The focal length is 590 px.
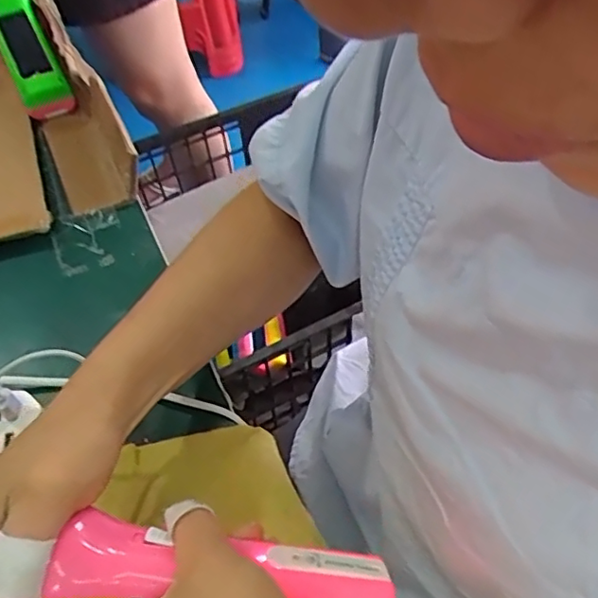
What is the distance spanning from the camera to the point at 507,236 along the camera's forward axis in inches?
8.26

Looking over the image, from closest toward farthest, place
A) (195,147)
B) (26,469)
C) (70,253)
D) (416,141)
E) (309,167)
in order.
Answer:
1. (26,469)
2. (416,141)
3. (309,167)
4. (70,253)
5. (195,147)

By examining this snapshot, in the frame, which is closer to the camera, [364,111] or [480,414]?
[480,414]

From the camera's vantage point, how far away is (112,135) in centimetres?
51.4

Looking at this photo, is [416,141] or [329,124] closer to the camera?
[416,141]

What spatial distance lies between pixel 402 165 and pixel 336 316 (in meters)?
0.41

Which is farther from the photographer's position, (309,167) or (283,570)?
(309,167)

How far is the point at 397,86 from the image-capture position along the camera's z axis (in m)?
0.28

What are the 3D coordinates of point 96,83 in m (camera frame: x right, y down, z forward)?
(-0.171, -0.181, 0.525)

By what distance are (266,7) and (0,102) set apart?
158.6 cm

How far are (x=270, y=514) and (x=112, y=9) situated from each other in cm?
71.8

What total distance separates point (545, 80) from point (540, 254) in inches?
4.96

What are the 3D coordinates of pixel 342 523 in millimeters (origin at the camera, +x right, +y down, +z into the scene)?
(35, 182, 469)

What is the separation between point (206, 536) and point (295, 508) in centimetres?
13.1

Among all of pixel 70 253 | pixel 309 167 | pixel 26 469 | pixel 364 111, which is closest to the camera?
pixel 26 469

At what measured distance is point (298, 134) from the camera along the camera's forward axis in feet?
1.16

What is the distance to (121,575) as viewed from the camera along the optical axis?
0.24 metres

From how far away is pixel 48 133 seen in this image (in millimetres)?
544

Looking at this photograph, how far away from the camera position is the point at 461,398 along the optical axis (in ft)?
0.83

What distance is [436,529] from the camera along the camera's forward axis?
302 mm

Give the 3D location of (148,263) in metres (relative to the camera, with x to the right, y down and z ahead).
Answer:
(-0.117, -0.027, 0.476)

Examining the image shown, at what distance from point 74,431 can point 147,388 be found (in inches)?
2.20

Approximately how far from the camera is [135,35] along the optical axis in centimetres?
86.3
